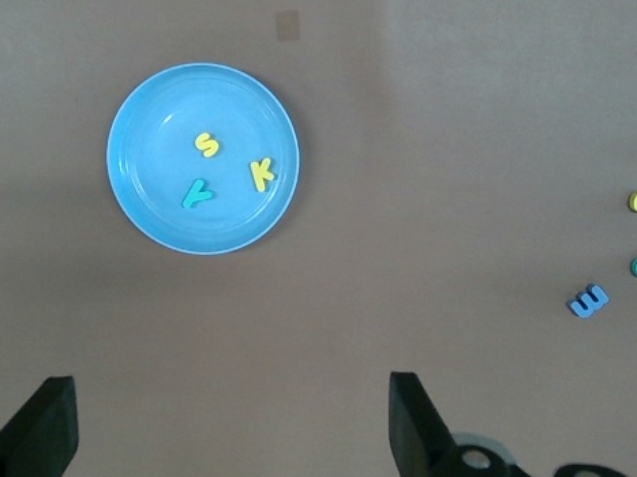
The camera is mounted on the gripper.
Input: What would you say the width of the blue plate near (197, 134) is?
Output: 19.7 centimeters
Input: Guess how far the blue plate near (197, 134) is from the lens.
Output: 55.8 centimeters
